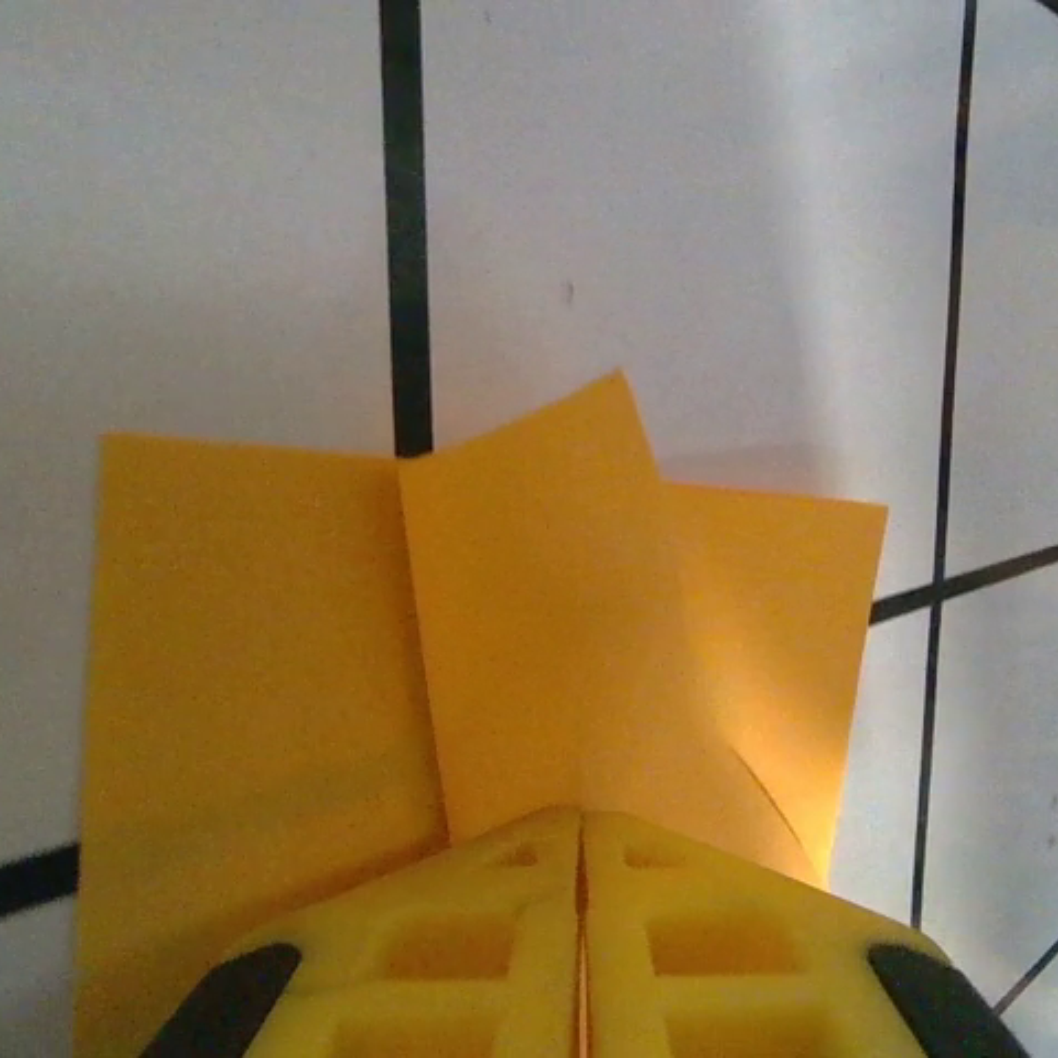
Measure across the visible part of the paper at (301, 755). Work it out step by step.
True size ≈ 3.1 cm
Edge pixels: (87, 746), (433, 762)
Size in the image = √((433 - 87)² + (762 - 746)²) = 346 px
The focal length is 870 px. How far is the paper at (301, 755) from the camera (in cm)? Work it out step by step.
Depth = focal length · true size / size in the image = 870 · 3.1 / 346 = 7.8 cm
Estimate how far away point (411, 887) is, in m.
0.07
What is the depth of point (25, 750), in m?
0.06
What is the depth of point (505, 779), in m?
0.09
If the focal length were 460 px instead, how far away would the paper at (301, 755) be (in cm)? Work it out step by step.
Depth = focal length · true size / size in the image = 460 · 3.1 / 346 = 4.1 cm
